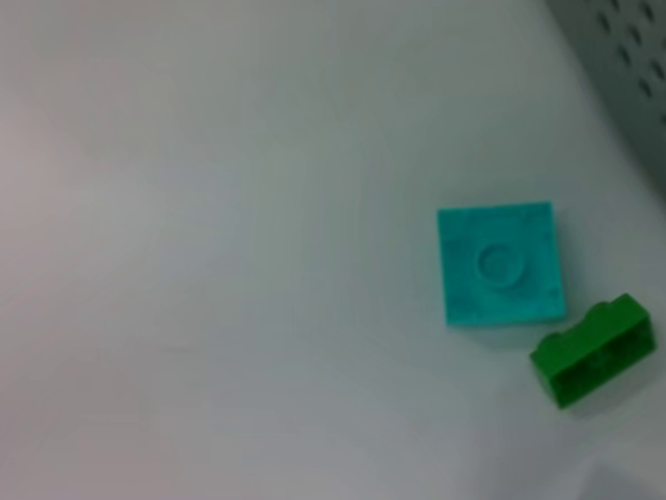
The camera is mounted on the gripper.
Prompt: Once the picture is rotated 180 degrees, which would have the larger top-origin y pixel value, the blue block at pixel (500, 254) or the green block at pixel (577, 358)?
Response: the blue block

Prompt: Which side edge, left or right, could the blue block at pixel (500, 254) reach with the shorter sideways trip?
Response: right

Prompt: If each object's y is its pixel distance from the top edge of the image, which is farther from zero, the green block at pixel (577, 358) or the blue block at pixel (500, 254)?
Response: the green block

